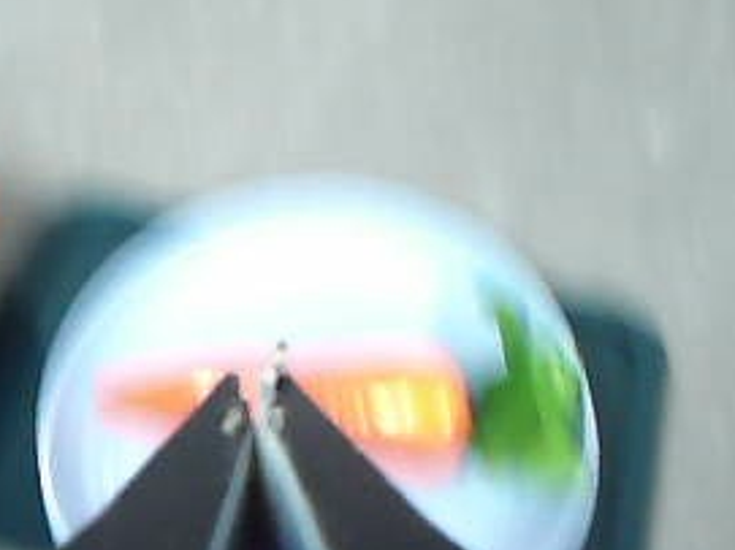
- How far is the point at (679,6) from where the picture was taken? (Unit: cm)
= 61.0
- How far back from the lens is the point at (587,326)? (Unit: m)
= 0.494
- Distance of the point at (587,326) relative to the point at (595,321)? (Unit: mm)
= 4
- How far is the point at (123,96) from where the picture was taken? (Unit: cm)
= 58.2
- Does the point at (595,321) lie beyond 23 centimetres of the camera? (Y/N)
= Y
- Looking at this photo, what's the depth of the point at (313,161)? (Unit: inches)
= 21.8
